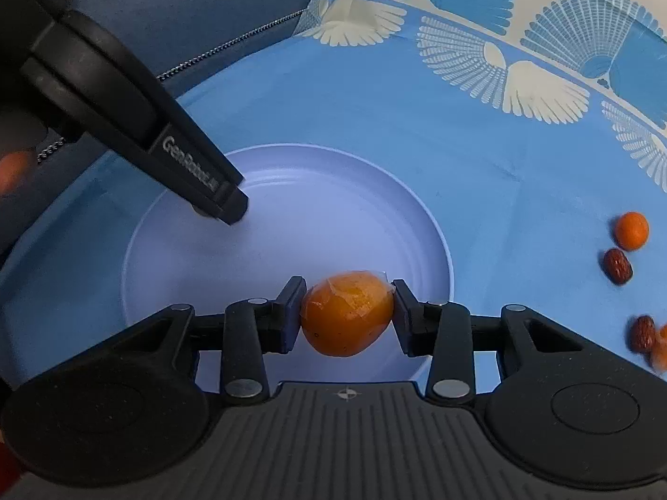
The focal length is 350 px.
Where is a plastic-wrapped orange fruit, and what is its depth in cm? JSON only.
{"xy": [347, 312], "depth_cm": 11.5}
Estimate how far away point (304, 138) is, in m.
0.314
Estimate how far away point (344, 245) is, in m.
0.230
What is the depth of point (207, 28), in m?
0.326
